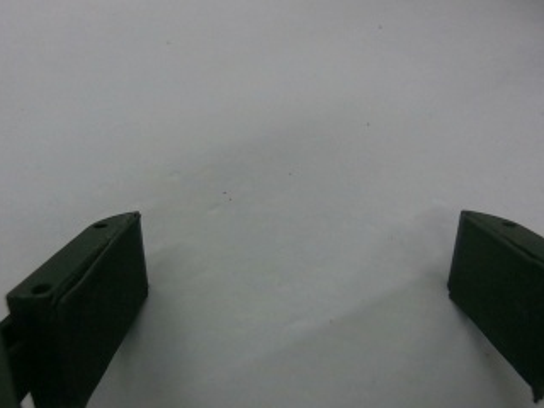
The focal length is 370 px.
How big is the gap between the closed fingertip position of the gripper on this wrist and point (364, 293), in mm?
36

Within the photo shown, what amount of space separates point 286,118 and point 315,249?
63 millimetres

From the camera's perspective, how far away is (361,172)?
5.93 inches

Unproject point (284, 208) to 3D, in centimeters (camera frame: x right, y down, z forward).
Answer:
(0.5, 0.2, 14.3)

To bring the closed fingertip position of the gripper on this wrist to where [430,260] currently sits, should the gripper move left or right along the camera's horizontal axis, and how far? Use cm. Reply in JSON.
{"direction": "right", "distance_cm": 4.9}

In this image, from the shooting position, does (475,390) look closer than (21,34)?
Yes

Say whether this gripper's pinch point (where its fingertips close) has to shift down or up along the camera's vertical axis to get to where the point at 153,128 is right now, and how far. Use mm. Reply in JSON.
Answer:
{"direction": "up", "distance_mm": 41}

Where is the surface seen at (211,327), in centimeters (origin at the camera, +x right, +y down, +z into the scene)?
(-2.0, 4.1, 12.2)

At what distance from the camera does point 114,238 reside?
8.4 cm

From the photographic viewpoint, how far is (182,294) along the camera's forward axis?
127 mm

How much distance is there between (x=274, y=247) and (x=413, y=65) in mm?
116

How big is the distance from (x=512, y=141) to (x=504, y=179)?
2.1cm

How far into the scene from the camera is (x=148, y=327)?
4.75 inches

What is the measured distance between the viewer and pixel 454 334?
12.1 cm

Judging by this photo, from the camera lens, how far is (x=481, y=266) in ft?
0.29

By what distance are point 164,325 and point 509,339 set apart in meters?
0.10

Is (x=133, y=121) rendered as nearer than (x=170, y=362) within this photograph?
No

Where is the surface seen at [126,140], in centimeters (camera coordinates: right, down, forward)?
(-6.3, -2.8, 15.9)

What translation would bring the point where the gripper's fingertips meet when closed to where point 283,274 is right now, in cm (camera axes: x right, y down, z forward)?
(-0.5, 1.7, 1.7)

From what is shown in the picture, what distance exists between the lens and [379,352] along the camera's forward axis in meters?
0.12

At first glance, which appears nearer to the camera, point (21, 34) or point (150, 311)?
point (150, 311)

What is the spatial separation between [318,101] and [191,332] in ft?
0.37

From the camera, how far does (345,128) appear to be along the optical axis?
0.529 ft

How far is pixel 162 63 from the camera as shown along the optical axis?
0.594 feet

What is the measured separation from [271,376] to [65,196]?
10.4cm
